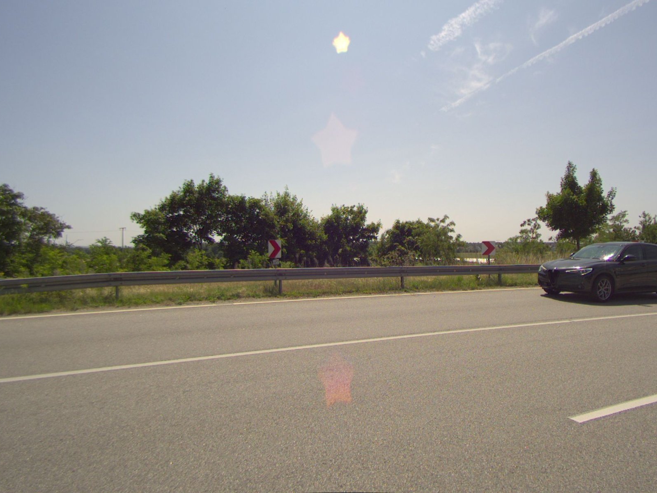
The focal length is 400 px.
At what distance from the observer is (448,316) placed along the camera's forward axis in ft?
26.9

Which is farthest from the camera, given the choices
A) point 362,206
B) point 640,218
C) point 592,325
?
point 640,218

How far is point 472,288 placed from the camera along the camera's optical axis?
12702mm

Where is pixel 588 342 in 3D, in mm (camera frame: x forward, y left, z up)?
(6149, -4100, -1447)

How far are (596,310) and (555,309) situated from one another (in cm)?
93

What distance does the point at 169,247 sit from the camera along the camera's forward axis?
2608cm

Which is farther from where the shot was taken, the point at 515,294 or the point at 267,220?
the point at 267,220

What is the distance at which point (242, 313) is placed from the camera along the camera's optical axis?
27.3ft

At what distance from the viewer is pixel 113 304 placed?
9.13 meters

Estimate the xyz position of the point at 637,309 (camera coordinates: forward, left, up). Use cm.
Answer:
(911, -729, -144)

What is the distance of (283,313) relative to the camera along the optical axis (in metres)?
8.29

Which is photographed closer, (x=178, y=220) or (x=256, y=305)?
(x=256, y=305)

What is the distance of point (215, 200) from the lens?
1112 inches

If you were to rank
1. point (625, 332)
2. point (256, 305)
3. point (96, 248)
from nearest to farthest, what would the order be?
1. point (625, 332)
2. point (256, 305)
3. point (96, 248)

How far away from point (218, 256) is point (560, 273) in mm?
19237

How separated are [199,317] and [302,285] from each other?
553 centimetres

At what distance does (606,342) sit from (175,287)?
10.7m

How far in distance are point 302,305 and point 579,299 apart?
757cm

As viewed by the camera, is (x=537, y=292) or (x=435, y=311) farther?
(x=537, y=292)

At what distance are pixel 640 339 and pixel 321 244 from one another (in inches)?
1023

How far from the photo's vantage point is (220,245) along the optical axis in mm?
29033

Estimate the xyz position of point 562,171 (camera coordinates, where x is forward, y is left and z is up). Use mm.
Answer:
(28014, -16723, 5176)

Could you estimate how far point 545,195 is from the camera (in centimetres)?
2759
